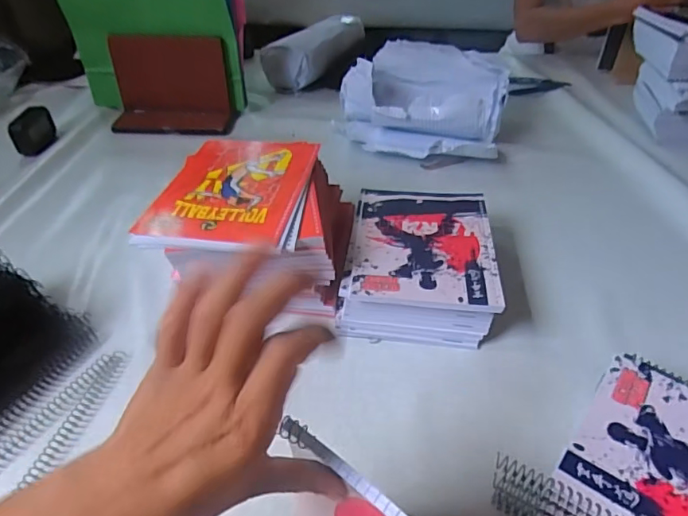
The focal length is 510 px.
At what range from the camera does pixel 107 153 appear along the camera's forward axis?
32.52 inches

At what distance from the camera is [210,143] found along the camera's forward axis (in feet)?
2.048

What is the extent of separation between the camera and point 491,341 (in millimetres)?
516

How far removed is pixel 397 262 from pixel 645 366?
0.787 feet

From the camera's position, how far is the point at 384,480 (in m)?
0.406

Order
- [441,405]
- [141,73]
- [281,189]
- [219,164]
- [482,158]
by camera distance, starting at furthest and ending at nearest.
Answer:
1. [141,73]
2. [482,158]
3. [219,164]
4. [281,189]
5. [441,405]

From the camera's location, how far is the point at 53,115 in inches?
35.93

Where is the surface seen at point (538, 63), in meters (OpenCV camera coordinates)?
(0.422, -0.423, 1.103)

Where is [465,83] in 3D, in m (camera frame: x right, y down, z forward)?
(0.211, -0.303, 0.879)

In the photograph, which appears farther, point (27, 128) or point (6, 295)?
point (27, 128)

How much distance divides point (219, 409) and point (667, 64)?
0.846m

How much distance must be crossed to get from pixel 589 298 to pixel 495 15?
2.044 meters

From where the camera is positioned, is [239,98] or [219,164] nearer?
[219,164]

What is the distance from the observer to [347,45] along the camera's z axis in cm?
108.0

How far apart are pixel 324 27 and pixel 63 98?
539 mm

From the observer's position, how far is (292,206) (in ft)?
1.674

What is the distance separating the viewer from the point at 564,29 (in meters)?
1.071

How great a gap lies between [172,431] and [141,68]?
81.1cm

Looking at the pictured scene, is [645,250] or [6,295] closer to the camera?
[6,295]

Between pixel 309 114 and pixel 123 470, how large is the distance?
80.9 centimetres

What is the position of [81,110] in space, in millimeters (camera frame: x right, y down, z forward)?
(-477, -269, 933)

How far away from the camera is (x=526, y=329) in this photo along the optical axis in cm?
52.9

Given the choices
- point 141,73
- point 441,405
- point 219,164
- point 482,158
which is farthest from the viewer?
point 141,73
